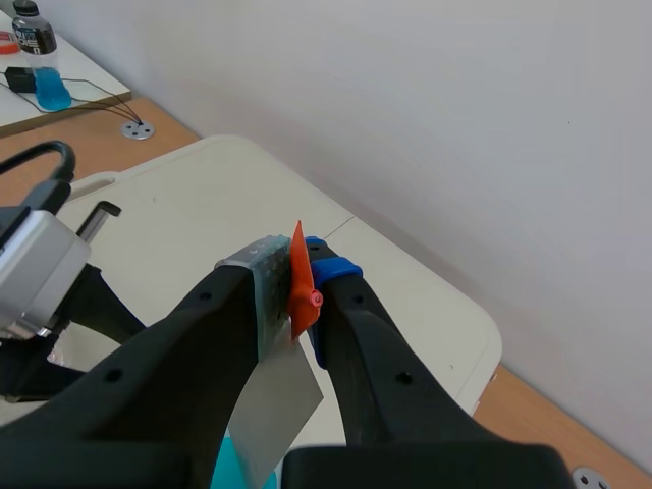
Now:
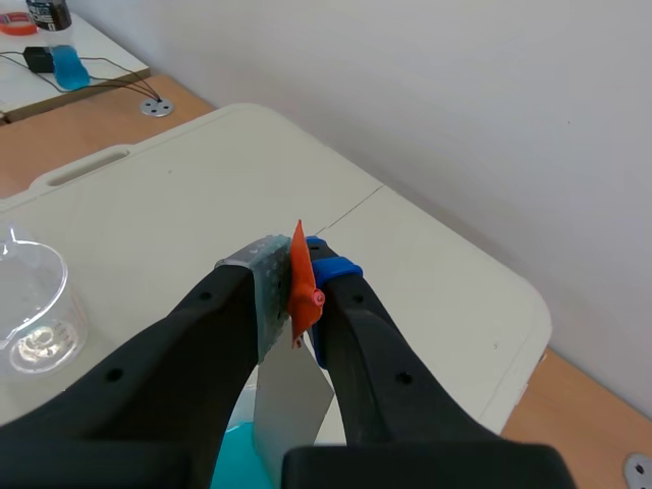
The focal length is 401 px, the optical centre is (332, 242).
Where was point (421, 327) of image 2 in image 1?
hidden
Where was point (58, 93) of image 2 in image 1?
[39, 113]
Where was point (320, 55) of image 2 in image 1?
[298, 92]
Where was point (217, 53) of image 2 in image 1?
[199, 82]
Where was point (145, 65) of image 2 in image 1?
[127, 88]
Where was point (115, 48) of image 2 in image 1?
[98, 70]
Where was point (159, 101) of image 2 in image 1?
[140, 124]
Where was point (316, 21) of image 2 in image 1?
[295, 62]
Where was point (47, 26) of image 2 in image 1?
[32, 50]
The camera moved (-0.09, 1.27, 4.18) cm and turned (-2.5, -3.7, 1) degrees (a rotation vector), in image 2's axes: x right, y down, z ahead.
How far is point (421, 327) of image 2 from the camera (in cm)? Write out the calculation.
Match in image 1: hidden, so can't triangulate
Depth ≈ 42.4 cm
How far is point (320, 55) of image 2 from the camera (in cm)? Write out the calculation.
Match in image 1: (298, 92)
Lens distortion: small
Without the rotation = (298, 92) rotated by (2.5, 3.7, -1) degrees = (321, 73)
Shift in y = 73 − 55 = 18 px
Pixels from centre = 73 − 242 = -169 px
Depth = (focal length × move down − pixels from centre × move ahead) ÷ shift = (401 × 1.27 − (-169) × 4.18) ÷ 18 = (509.27 − (-706.42)) ÷ 18 = 1215.69 ÷ 18 = 67.5 cm
